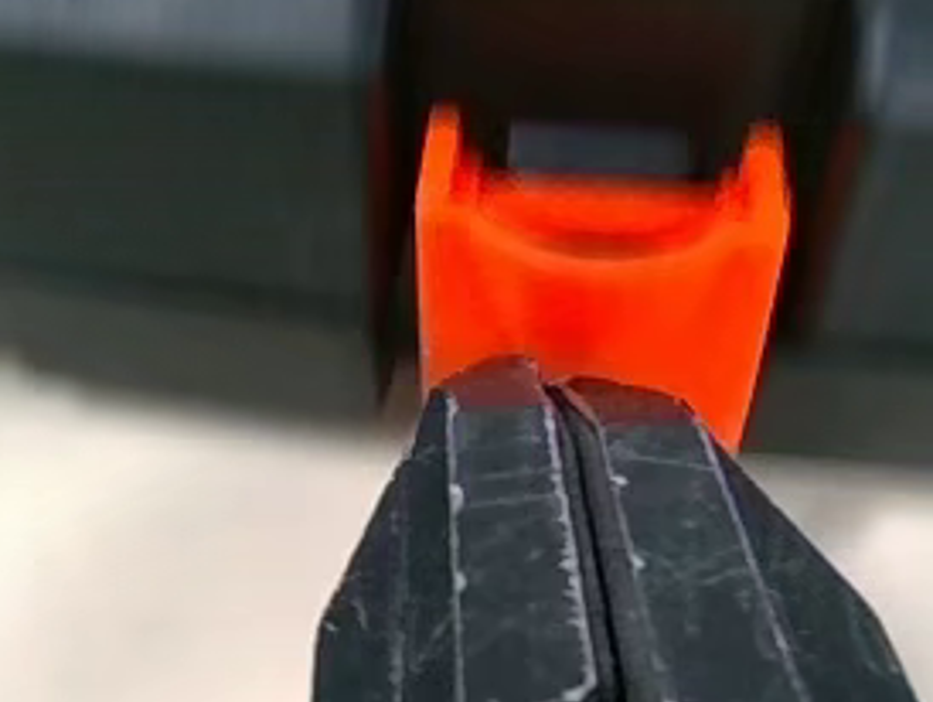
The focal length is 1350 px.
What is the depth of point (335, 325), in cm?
12.2
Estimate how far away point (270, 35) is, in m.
0.097
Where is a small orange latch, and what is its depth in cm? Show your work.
Location: (601, 281)
Endpoints: (419, 266), (773, 289)
Apparent span = sqrt((773 - 419)^2 + (289 - 266)^2) = 355 px
True span ≈ 2.9 cm
Depth = focal length * true span / apparent span = 1350 * 2.9 / 355 = 11.0 cm
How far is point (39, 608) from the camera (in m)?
0.137
